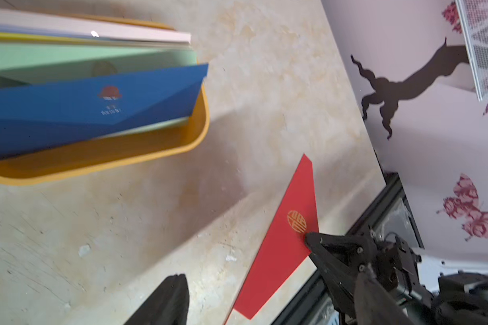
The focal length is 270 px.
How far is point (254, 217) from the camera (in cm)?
47.6
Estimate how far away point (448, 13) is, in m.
0.596
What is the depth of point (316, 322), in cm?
51.9
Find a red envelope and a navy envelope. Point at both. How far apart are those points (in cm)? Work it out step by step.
Red envelope: at (277, 254), depth ≈ 26.1 cm
Navy envelope: at (66, 113), depth ≈ 25.4 cm
Difference across the image ≈ 23.9 cm
Depth difference = 26.1 - 25.4 = 0.7 cm
Distance = √(difference across the image² + depth difference²) = √(23.9² + 0.7²) = 23.9 cm
